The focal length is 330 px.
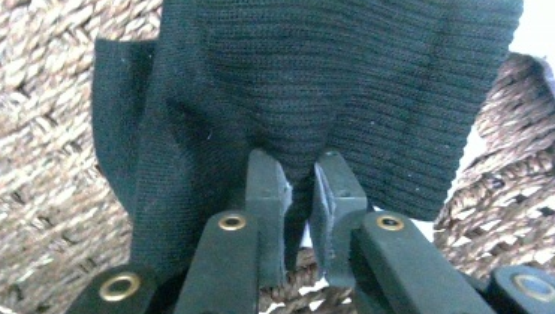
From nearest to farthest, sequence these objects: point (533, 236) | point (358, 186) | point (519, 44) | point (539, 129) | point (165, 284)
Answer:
point (165, 284)
point (358, 186)
point (519, 44)
point (539, 129)
point (533, 236)

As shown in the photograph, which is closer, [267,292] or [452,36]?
[452,36]

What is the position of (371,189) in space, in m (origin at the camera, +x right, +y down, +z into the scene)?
(0.027, 0.009, 0.096)

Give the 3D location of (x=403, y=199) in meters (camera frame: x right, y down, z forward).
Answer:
(0.036, 0.012, 0.094)

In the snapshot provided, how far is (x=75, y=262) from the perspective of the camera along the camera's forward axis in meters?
0.122

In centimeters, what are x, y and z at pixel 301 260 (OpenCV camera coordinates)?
(1.0, 4.4, 13.8)

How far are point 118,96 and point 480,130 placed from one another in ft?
0.434

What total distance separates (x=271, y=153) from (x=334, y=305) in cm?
9.1

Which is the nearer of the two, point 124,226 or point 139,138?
point 139,138

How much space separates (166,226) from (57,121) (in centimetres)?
5.5

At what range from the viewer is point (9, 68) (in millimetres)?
96

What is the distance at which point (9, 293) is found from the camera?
0.121 metres

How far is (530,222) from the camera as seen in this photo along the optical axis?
0.154 m

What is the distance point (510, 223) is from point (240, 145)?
0.445 ft

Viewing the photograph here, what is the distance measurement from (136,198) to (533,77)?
0.488 ft

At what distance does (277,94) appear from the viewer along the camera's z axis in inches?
3.33

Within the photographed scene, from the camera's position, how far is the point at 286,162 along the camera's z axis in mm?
91

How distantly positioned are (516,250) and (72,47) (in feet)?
0.668

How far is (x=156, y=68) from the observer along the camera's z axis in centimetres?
8.3

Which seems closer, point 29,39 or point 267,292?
point 29,39

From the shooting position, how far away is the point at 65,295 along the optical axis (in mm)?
125

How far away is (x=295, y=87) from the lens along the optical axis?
0.084 m

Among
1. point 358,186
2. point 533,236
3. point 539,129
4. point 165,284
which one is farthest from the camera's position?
point 533,236
